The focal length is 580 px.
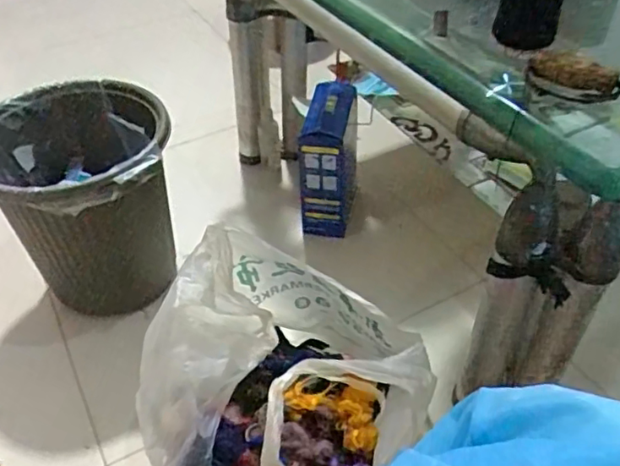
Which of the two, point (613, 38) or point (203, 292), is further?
point (613, 38)

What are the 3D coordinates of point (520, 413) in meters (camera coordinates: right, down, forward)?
(0.081, 0.069, 0.223)

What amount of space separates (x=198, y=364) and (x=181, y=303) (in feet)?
0.21

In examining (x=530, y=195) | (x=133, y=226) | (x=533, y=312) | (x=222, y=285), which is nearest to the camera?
(x=530, y=195)

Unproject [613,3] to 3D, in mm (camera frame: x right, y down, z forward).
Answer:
(471, -355, 912)

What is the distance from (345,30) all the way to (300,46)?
378mm

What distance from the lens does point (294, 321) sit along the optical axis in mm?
770

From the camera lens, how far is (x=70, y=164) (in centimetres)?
84.2

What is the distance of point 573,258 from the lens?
20.46 inches

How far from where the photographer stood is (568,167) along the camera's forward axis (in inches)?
18.45

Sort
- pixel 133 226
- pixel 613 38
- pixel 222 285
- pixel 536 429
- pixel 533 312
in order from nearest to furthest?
pixel 536 429 < pixel 533 312 < pixel 222 285 < pixel 133 226 < pixel 613 38

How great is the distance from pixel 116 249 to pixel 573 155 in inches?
22.38

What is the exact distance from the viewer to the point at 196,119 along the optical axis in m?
1.76

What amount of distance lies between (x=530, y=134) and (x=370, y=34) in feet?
0.72

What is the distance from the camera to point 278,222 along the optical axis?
100.5 cm

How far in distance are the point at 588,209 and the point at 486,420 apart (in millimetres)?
315

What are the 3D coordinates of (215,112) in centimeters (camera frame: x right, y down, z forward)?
(-27.5, -34.9, 169.6)

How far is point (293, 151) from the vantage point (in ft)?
3.53

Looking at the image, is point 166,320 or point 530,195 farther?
point 166,320

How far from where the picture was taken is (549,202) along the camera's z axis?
1.645ft

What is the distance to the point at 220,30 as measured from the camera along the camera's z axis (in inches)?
58.71

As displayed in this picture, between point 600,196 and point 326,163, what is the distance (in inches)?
17.70

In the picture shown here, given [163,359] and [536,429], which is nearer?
[536,429]
